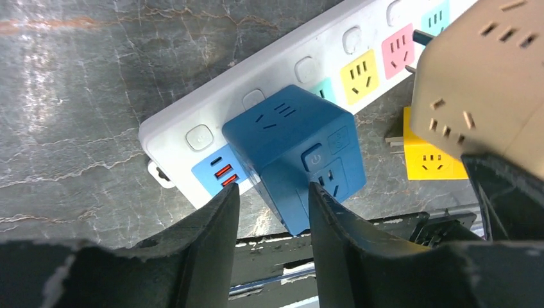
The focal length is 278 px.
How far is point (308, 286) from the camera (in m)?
0.36
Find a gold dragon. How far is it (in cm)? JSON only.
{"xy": [488, 77], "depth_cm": 9.3}
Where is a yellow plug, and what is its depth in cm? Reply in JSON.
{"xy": [430, 161], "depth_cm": 27.2}
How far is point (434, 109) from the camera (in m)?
0.12
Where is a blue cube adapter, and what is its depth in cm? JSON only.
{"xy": [288, 142], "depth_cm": 14.0}
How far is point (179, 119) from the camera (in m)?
0.16
